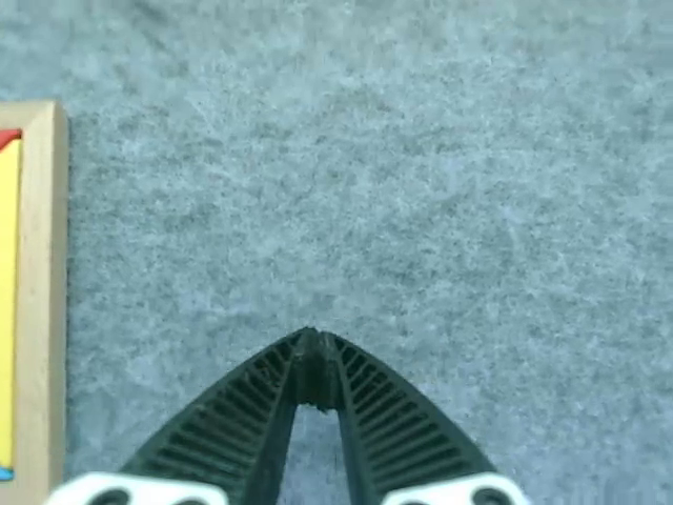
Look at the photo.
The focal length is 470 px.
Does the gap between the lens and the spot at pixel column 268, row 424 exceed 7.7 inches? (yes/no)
no
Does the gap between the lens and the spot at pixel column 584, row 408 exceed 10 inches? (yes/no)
no
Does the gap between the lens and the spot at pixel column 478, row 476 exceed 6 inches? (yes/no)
no
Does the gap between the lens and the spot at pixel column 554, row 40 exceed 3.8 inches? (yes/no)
yes
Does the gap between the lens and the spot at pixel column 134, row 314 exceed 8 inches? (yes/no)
no
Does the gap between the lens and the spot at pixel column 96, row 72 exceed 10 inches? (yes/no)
no
